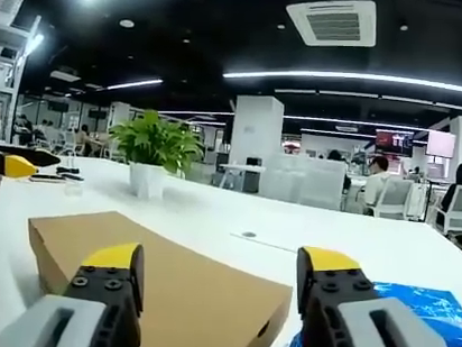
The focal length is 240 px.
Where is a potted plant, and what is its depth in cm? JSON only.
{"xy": [155, 145], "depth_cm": 82.7}
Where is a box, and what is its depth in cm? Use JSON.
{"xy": [212, 318], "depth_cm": 14.3}
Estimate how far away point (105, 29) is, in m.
3.136
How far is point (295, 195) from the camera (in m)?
1.178
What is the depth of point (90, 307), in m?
0.052
